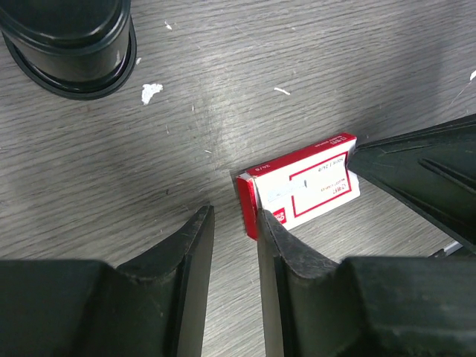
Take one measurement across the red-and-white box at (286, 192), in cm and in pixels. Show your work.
Physical size ≈ 6.6 cm
Edges: (242, 209), (347, 169)
Size in pixels = sqrt((347 - 242)^2 + (209 - 169)^2) = 112 px
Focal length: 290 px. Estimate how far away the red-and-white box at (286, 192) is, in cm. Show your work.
Depth = focal length * physical size / size in pixels = 290 * 6.6 / 112 = 17.1 cm
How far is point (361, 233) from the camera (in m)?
0.209
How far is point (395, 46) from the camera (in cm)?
16.9
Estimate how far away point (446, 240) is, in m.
0.261
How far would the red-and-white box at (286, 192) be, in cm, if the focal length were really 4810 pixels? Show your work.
Depth = focal length * physical size / size in pixels = 4810 * 6.6 / 112 = 283.4 cm
